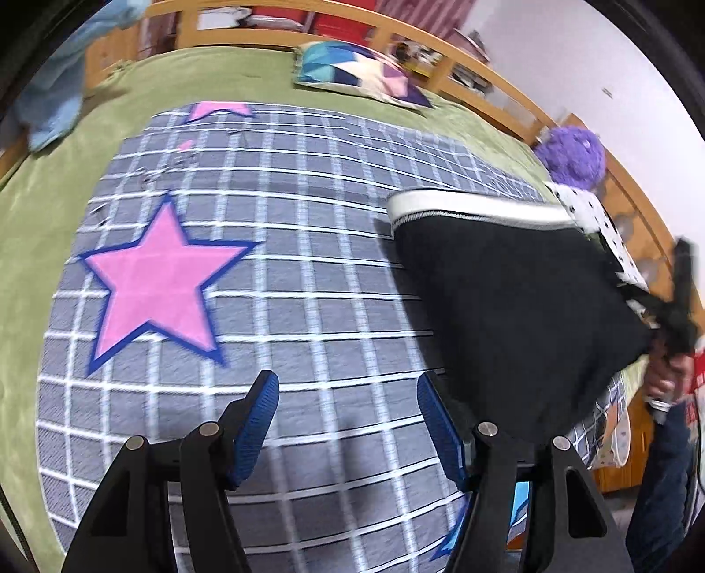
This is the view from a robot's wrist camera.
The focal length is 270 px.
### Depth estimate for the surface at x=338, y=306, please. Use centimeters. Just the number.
22.6

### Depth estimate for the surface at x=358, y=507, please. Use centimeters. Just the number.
15.5

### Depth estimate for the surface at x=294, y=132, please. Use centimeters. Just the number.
34.6

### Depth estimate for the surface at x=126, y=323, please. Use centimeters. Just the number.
16.1

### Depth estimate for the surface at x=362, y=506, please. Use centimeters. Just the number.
15.6

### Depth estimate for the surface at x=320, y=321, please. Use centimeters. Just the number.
21.5

